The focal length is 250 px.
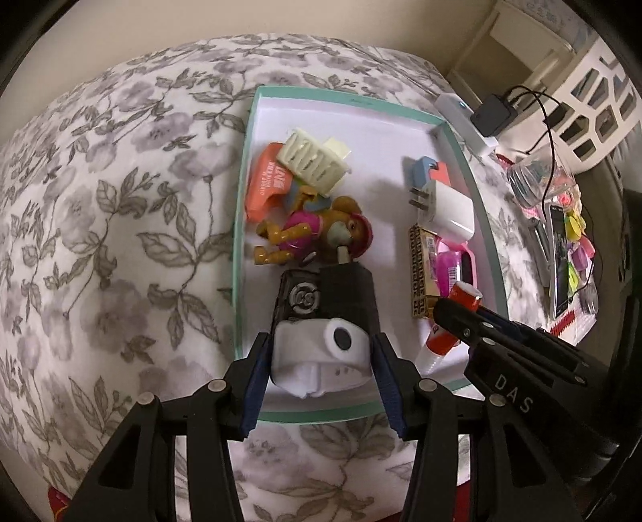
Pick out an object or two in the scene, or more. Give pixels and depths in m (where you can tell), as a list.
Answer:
- floral blanket [100, 201]
- white basket [594, 92]
- white wristband [321, 355]: 0.099 m
- teal-rimmed white tray [245, 169]: 0.169 m
- toy dog [313, 233]: 0.154 m

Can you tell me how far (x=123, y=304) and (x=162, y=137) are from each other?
0.174 metres

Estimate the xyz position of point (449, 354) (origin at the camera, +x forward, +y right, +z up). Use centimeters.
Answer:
(18.8, 11.4, -6.9)

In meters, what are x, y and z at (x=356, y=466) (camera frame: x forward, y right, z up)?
(0.149, 0.028, -0.148)

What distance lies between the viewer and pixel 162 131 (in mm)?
192

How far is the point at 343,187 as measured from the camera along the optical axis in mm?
208

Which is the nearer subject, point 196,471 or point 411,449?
point 196,471

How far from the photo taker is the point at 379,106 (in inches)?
8.91

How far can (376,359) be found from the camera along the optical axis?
102mm

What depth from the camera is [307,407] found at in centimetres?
15.4

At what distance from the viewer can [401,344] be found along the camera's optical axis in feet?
0.597

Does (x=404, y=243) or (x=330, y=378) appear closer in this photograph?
(x=330, y=378)

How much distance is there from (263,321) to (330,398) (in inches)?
2.86

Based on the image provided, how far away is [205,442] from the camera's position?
4.9 cm

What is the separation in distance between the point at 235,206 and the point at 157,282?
88 mm

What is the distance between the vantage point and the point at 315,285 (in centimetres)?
15.1

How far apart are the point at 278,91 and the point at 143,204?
17.3cm

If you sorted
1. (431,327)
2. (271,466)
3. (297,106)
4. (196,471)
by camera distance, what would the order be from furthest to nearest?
(297,106), (431,327), (271,466), (196,471)
